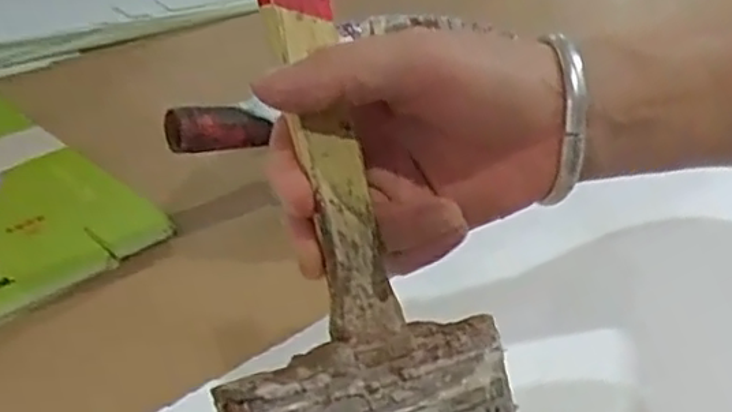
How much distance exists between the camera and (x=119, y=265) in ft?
1.958

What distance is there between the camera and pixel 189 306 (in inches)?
20.46

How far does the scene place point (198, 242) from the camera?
622 mm

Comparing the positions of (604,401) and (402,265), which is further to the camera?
(604,401)

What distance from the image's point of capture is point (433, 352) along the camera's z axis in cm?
27.7

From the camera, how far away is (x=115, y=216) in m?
0.618

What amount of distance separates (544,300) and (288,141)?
264 millimetres

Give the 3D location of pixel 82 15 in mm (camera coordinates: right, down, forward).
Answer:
(-462, -311, 1401)

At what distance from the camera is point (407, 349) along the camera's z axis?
270mm

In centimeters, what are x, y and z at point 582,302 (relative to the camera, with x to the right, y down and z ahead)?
(13.7, 6.1, 48.0)

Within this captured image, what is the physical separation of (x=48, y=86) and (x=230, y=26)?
22.7cm

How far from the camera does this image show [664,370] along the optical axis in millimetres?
427

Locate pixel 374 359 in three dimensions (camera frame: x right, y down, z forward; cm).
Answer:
(0.3, 5.1, 26.0)

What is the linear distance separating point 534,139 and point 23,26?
4.177 ft

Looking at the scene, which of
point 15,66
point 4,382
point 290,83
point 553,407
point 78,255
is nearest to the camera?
point 290,83

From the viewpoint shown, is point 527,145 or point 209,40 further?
point 209,40

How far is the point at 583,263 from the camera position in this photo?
0.507 meters

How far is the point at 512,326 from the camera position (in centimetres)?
46.3

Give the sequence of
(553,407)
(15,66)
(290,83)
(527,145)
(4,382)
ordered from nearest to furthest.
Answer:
(290,83), (527,145), (553,407), (4,382), (15,66)

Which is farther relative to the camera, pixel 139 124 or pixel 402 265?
pixel 139 124

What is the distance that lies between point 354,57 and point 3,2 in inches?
47.85

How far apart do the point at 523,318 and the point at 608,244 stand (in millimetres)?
91

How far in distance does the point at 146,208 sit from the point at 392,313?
408mm
